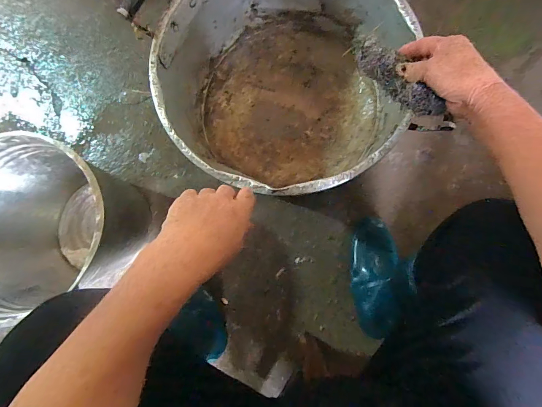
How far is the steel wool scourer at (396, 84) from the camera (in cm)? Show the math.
Edges: (355, 39), (441, 116)
Physical span ≈ 14.5 cm
Apparent span = sqrt((441 - 355)^2 + (116 - 39)^2) = 115 px
Focal length ≈ 320 px
Distance = focal length * physical span / apparent span = 320 * 14.5 / 115 = 40.3 cm
